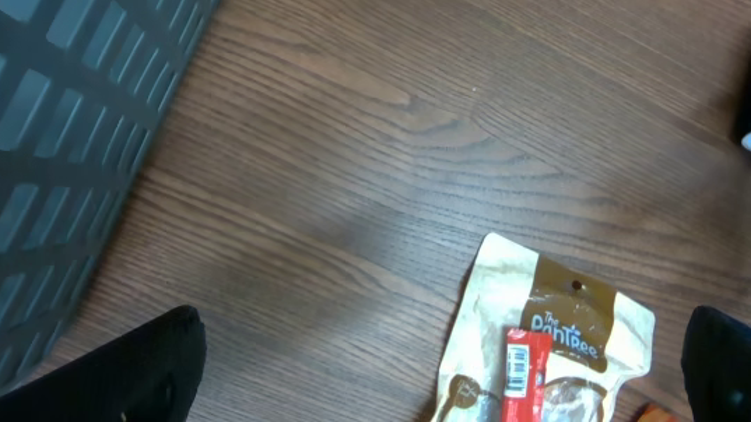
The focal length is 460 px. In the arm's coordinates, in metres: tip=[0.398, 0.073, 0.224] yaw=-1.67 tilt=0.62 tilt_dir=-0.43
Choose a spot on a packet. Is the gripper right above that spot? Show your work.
Packet: pixel (526, 294)
Going straight down, the gripper lands at: (358, 258)
Error right in the picture ~ 0.118 m
Error up in the picture ~ -0.024 m
Picture right, in the arm's axes = (cos(yaw), sin(yaw)) = (cos(-1.67), sin(-1.67)) = (-0.099, -0.995)
Picture up, in the arm's axes = (-sin(yaw), cos(yaw)) = (0.995, -0.099)
Move = error right * picture right + error up * picture up = 0.118 * (-0.099, -0.995) + (-0.024) * (0.995, -0.099) = (-0.036, -0.115) m
New position = tip + move = (0.398, 0.073) + (-0.036, -0.115) = (0.362, -0.042) m
Length of the move = sqrt((-0.036)**2 + (-0.115)**2) = 0.121 m
Lined up (within 0.02 m)? 0.121 >= 0.02, so no
